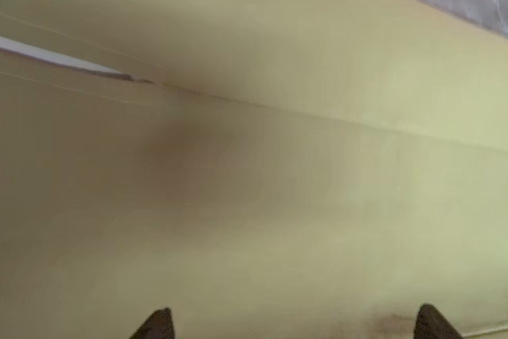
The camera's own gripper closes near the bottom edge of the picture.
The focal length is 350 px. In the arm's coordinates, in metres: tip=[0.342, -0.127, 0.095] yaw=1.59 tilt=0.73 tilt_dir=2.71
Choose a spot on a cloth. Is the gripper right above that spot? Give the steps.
Cloth: pixel (350, 162)
Going straight down, the gripper lands at: (237, 269)
Offset right in the image: about 0.060 m
Offset up in the image: about 0.049 m
Image right, in the arm's axes = (cos(yaw), sin(yaw)) = (cos(1.59), sin(1.59)) = (-0.019, 1.000)
Image up, in the arm's axes = (-sin(yaw), cos(yaw)) = (-1.000, -0.019)
Move = offset right * image right + offset up * image up = 0.060 * (-0.019, 1.000) + 0.049 * (-1.000, -0.019) = (-0.050, 0.059) m
Goal = tip + move = (0.342, -0.127) + (-0.050, 0.059) = (0.292, -0.068) m
Distance to move = sqrt((-0.050)^2 + 0.059^2) = 0.077 m
Lined up (within 0.02 m)? 0.077 >= 0.02, so no
